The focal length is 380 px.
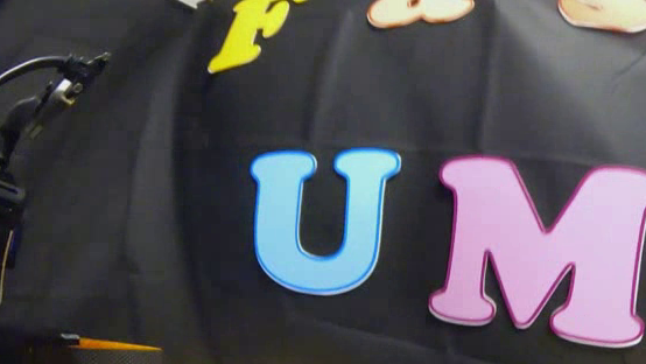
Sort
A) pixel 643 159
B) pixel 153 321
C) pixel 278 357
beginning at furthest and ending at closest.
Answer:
pixel 153 321 > pixel 278 357 > pixel 643 159

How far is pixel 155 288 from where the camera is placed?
0.914 metres

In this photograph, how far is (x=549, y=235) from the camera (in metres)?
0.491

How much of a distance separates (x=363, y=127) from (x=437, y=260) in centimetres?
32.2

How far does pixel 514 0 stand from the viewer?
63.9cm

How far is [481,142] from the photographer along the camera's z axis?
0.601 meters

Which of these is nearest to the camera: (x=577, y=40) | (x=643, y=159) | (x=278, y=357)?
(x=643, y=159)

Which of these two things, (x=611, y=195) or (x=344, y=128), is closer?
(x=611, y=195)

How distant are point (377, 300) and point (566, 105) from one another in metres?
0.521

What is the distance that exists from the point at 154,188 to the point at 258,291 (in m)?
0.432

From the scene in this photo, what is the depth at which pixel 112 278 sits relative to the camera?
0.859 metres

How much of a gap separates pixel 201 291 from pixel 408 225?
608 millimetres

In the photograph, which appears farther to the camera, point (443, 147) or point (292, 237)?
point (292, 237)

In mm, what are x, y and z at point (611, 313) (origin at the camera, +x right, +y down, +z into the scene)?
(424, 201, 398)

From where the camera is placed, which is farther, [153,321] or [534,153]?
[153,321]

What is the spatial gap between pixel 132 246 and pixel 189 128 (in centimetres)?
37.3

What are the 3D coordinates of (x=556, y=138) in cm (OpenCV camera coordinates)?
(36.9, -10.4, 52.8)

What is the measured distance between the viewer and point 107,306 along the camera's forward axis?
83.4 cm

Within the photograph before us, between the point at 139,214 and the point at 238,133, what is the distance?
1.142 feet

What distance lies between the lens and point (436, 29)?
70.2 cm

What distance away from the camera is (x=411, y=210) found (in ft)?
2.084

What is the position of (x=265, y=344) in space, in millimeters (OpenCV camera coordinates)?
(-153, 412, 791)

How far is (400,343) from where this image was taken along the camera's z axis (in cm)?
60.0
